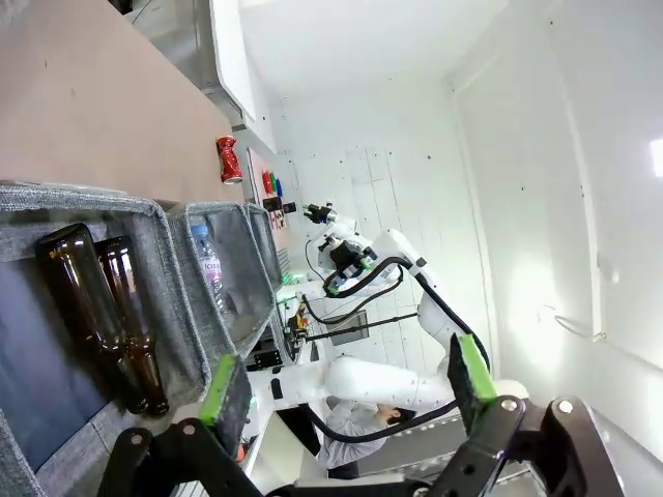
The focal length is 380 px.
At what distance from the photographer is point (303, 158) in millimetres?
3660

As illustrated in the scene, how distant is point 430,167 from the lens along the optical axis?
3.632 m

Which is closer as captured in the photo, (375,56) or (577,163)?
(577,163)

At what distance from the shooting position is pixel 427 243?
3669 millimetres

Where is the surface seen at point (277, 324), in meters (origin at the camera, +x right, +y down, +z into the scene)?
(-0.314, 0.408, 2.132)

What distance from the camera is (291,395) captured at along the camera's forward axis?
954 mm

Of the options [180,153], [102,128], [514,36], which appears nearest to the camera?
[102,128]

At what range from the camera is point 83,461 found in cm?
23.2

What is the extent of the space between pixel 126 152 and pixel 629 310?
7.829 feet

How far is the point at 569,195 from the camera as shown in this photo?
2.095 meters

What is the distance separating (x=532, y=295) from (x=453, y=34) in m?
2.235

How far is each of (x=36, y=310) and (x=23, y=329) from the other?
25 millimetres

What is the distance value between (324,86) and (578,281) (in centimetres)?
284.6

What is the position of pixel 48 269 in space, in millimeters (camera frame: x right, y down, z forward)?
(-230, 13, 244)

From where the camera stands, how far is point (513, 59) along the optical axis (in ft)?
7.548

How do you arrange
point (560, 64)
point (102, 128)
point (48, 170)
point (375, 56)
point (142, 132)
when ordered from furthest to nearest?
point (375, 56) > point (560, 64) > point (142, 132) > point (102, 128) > point (48, 170)

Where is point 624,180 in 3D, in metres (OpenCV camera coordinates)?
(1.587, -0.398, 1.571)

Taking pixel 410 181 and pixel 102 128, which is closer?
pixel 102 128

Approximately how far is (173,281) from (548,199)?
8.640 feet

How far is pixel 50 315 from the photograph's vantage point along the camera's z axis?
0.837ft

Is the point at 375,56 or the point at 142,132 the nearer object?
the point at 142,132

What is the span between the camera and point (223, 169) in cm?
95.1

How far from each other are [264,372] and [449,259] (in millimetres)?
3011
